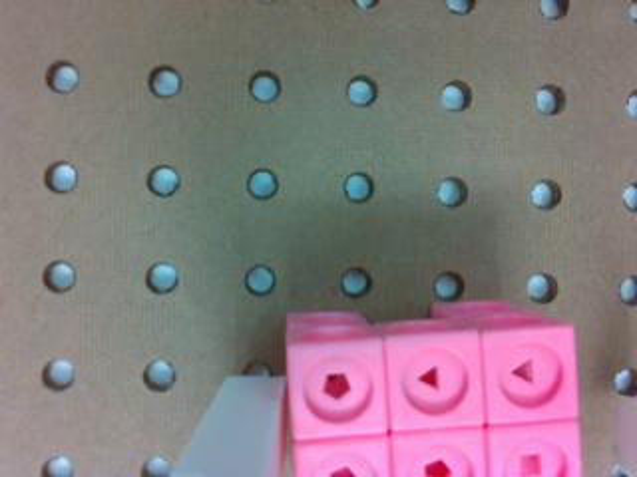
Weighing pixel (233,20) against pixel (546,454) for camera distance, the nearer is pixel (546,454).
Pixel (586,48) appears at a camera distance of 16.5 centimeters.
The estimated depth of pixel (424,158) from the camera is 16.2 centimeters.
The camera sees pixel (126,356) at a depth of 15.7 centimeters.
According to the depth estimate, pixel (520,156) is 16.4 centimeters from the camera.
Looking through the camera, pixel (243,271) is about 15.9 centimeters away.
